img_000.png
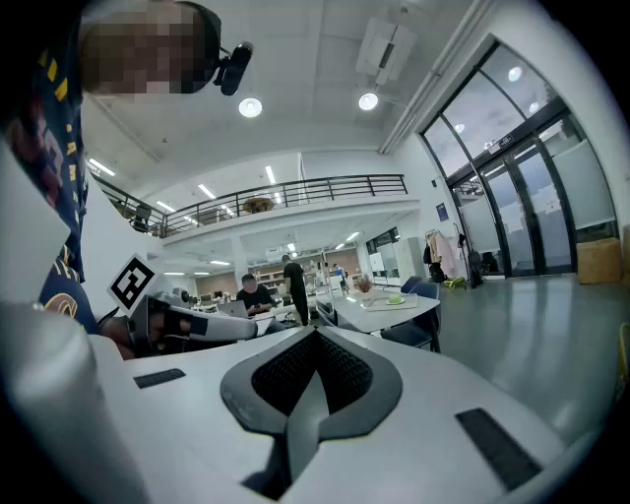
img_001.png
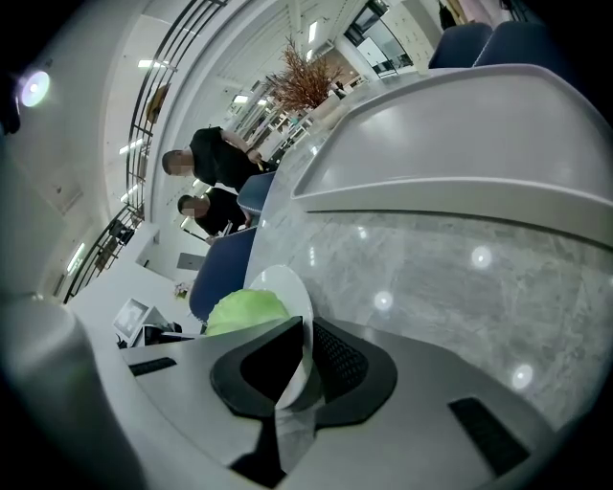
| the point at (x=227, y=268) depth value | 0.43 meters |
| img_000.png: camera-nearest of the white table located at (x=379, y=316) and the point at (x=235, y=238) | The white table located at (x=379, y=316) |
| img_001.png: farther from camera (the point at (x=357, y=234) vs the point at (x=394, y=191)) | The point at (x=357, y=234) |
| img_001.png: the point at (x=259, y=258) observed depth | 0.29 meters |
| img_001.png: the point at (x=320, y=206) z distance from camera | 0.18 meters |
